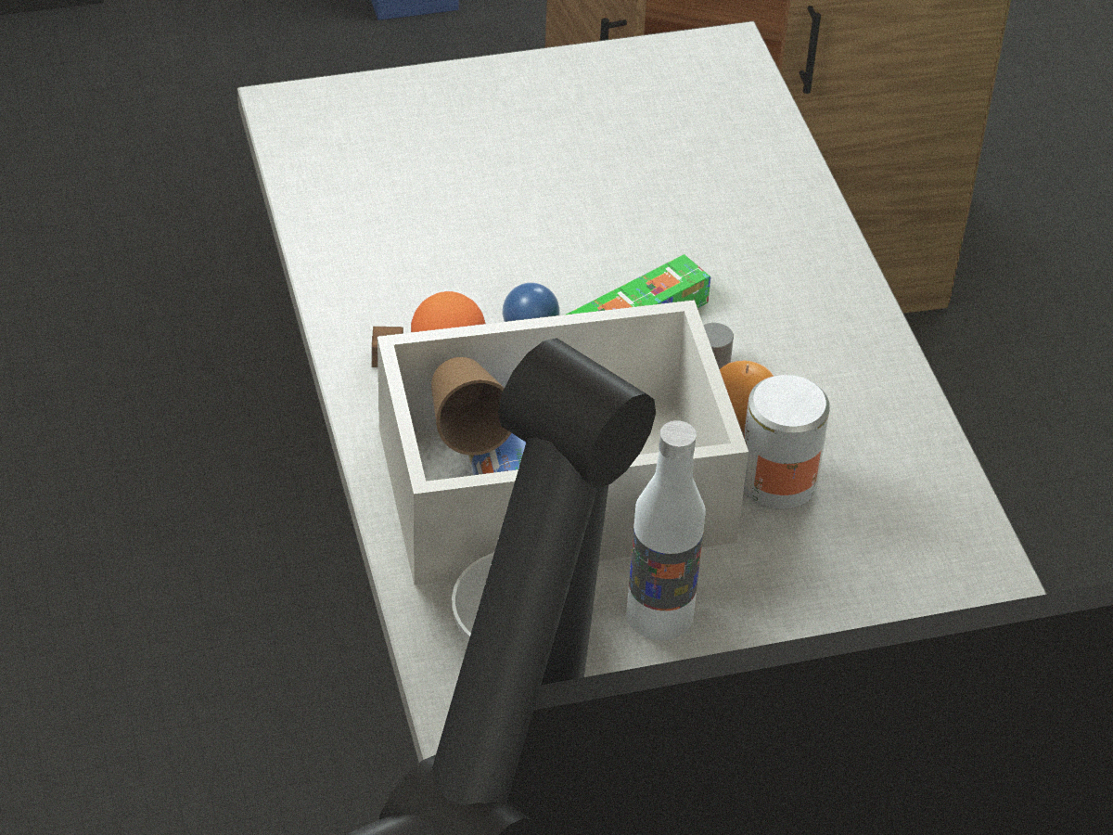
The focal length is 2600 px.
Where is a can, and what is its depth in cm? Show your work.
Position in the image: (785, 441)
Edges: (772, 507), (793, 376)
Size in the image = sqrt((793 - 772)^2 + (507 - 376)^2) = 133 px
Actual size: about 12.5 cm
Distance = focal length * actual size / size in the image = 2600 * 12.5 / 133 = 244.4 cm
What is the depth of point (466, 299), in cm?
250.4
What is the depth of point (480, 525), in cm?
229.6
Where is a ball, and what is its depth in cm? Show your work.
Position in the image: (530, 302)
Edges: (503, 303), (556, 297)
Size in the image = sqrt((556 - 503)^2 + (303 - 297)^2) = 53 px
Actual size: about 5.2 cm
Distance = focal length * actual size / size in the image = 2600 * 5.2 / 53 = 255.1 cm
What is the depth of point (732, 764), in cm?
187.3
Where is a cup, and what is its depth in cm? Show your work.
Position in the image: (467, 406)
Edges: (463, 357), (477, 453)
Size in the image = sqrt((477 - 463)^2 + (453 - 357)^2) = 97 px
Actual size: about 9.0 cm
Distance = focal length * actual size / size in the image = 2600 * 9.0 / 97 = 241.2 cm
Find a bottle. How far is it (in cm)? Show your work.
Position in the image: (667, 541)
Edges: (633, 527), (702, 533)
Size in the image = sqrt((702 - 633)^2 + (533 - 527)^2) = 69 px
Actual size: about 5.8 cm
Distance = focal length * actual size / size in the image = 2600 * 5.8 / 69 = 218.6 cm
